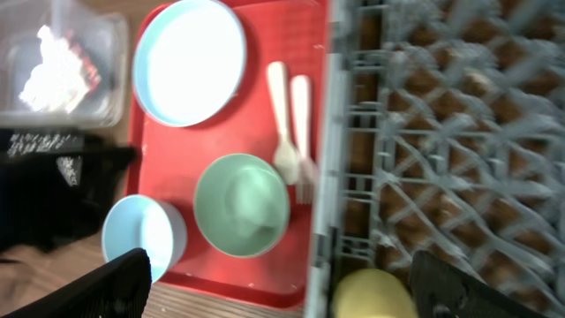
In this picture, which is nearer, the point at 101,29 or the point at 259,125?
the point at 259,125

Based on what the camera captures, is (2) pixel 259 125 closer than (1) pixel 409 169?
No

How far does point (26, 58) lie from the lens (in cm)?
50.9

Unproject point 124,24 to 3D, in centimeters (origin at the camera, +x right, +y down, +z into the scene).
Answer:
(-25.7, -22.2, 47.1)

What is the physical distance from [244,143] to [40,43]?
16.94 inches

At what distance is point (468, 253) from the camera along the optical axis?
29.2cm

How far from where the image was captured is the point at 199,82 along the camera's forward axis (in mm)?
413

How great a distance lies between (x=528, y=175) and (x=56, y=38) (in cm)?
57.5

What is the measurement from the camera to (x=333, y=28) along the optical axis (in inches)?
10.18

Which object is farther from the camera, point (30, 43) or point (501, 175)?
point (30, 43)

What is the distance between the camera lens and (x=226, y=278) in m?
0.380

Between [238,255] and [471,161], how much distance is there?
0.904 feet

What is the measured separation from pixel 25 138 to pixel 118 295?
60.2cm

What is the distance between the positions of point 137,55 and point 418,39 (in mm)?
391

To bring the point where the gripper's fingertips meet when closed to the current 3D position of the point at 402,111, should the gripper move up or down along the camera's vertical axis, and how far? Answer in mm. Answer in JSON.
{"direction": "up", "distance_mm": 86}

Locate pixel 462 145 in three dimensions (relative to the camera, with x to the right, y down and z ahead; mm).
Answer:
(190, -13, 296)

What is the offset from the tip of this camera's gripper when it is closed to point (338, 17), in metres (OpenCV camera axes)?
(0.053, -0.162, 0.162)

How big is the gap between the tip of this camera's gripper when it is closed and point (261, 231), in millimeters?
276

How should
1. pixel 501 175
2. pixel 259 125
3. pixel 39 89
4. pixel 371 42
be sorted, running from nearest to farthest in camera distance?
pixel 501 175 < pixel 371 42 < pixel 259 125 < pixel 39 89

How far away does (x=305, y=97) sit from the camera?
35.6 centimetres

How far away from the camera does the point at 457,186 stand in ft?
0.970

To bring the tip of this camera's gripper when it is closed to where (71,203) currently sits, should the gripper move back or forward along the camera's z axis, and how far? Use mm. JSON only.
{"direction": "forward", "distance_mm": 125}

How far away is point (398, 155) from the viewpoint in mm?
312

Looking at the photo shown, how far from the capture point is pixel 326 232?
0.858ft

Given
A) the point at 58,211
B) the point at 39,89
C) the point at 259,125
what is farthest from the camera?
the point at 39,89

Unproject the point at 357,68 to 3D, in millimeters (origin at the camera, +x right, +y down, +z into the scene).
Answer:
(89, -104, 331)

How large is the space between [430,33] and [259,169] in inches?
9.83
